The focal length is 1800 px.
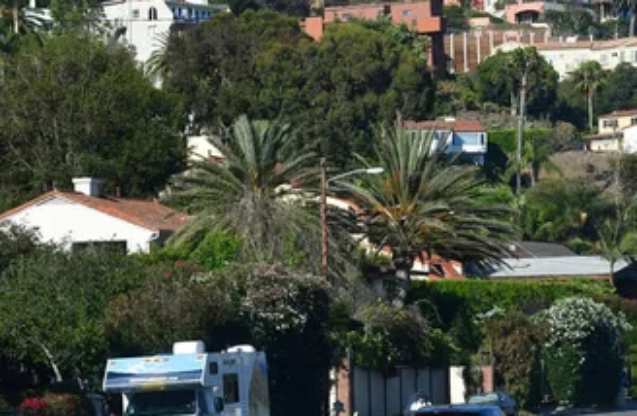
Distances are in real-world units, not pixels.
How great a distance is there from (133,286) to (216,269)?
8081 mm

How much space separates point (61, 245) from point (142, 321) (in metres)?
10.7

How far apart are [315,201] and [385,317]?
547 cm

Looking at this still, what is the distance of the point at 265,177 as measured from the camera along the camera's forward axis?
6647 cm

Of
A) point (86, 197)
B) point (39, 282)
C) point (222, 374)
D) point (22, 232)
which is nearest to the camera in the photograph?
point (222, 374)

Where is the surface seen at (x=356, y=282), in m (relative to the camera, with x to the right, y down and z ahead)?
(1.43, 2.82, 68.01)

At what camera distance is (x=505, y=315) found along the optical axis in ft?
252

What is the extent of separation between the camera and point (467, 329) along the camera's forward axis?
3041 inches

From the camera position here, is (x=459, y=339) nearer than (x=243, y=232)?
No

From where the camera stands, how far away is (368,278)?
235 ft

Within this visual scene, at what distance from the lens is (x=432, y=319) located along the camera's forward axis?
248ft

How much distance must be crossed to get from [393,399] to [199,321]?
16851mm

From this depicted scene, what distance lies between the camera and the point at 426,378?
233ft

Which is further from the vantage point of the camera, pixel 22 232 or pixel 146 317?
pixel 22 232

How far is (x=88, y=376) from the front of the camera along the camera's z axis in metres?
50.0

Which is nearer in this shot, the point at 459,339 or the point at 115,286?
the point at 115,286

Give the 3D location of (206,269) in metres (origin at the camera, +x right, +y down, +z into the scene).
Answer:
(-3.79, 2.08, 60.93)

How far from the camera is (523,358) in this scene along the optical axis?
75.0 metres

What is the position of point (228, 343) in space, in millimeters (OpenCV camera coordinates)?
(-2666, 3982, 53111)

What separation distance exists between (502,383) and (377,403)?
10.7 meters

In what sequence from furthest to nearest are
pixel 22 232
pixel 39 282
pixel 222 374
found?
pixel 22 232 → pixel 39 282 → pixel 222 374

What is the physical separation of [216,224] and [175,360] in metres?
23.4

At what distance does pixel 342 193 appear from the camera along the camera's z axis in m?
73.6
